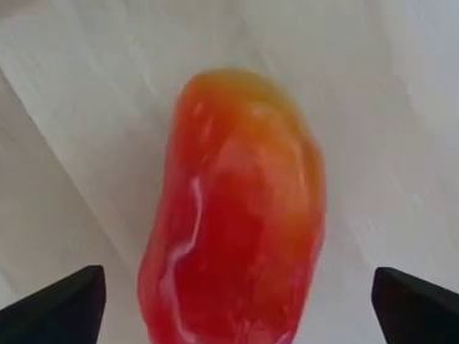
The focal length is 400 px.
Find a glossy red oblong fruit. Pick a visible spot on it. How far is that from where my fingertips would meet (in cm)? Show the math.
Where the fingertips would meet: at (244, 285), depth ≈ 10.9 cm
Glossy red oblong fruit: at (236, 239), depth ≈ 12.2 cm
Ahead = object depth - fingertip depth = 12.2 - 10.9 = 1.3 cm
Right of the fingertips ≈ -0.1 cm
Down from the fingertips ≈ -1.2 cm
Total distance = √(ahead² + right² + down²) = √(1.3² + (-0.1)² + (-1.2)²) = 1.8 cm
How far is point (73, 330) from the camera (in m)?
0.087
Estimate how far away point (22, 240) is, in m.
0.171
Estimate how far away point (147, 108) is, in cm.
16.5
